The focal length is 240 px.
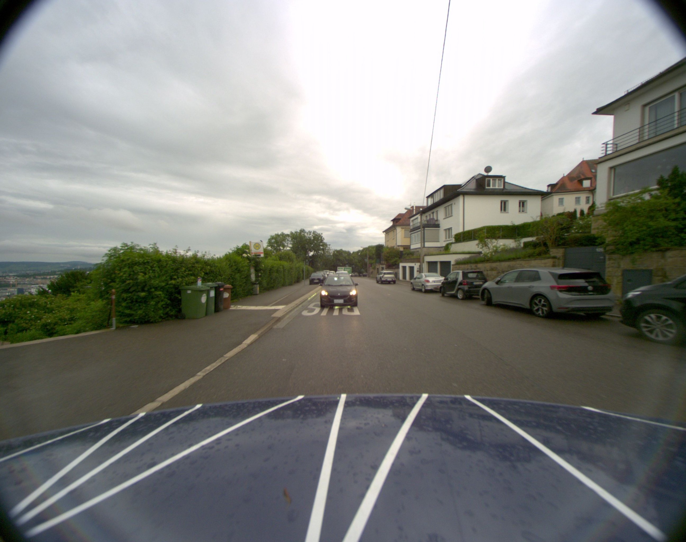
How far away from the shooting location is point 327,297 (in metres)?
10.4

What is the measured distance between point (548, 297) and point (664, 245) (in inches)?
200

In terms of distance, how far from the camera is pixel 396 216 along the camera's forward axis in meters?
59.5

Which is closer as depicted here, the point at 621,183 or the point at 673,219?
the point at 673,219

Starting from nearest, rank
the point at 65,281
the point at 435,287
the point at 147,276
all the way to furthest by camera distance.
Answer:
the point at 147,276
the point at 435,287
the point at 65,281

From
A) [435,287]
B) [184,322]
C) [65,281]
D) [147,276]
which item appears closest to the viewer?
[147,276]

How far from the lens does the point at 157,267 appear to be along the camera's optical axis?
21.9 feet

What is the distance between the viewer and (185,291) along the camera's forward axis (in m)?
7.13

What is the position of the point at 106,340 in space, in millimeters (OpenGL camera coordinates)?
(-5406, -1519, -5483)

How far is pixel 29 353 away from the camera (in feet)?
15.4

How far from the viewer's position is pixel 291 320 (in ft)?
28.0

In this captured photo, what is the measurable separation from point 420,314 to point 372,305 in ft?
10.0

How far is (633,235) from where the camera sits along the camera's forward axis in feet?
27.5

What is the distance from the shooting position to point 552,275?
7182 millimetres

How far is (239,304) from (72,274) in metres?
42.6

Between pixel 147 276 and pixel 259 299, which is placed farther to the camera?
pixel 259 299

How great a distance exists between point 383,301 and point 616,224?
9815 mm

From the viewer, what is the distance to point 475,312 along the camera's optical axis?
8667 mm

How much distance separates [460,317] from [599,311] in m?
3.51

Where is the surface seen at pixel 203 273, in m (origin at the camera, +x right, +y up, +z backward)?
(-5.07, 0.00, -8.65)

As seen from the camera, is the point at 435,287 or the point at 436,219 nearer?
the point at 435,287

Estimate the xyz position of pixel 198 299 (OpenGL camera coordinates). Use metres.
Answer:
(-4.35, -0.76, -7.17)

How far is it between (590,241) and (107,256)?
19.8 m
